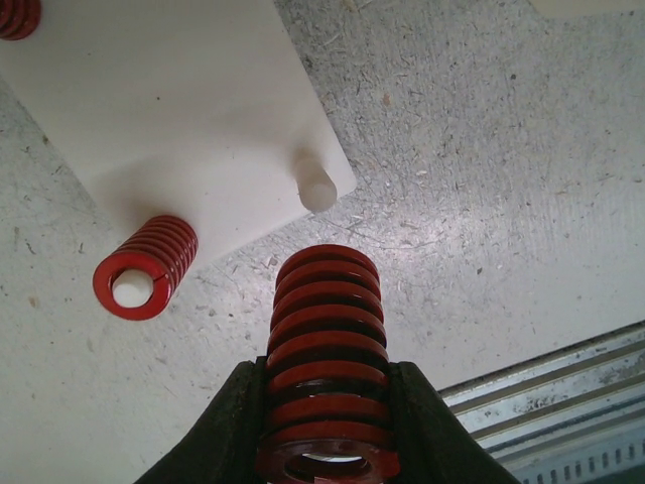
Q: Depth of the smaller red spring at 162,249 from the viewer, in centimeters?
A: ~16.1 centimeters.
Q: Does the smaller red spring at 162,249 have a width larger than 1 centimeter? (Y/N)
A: Y.
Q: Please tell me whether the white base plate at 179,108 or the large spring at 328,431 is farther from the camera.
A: The white base plate.
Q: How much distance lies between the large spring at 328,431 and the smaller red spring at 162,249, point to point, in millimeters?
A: ~116 millimeters.
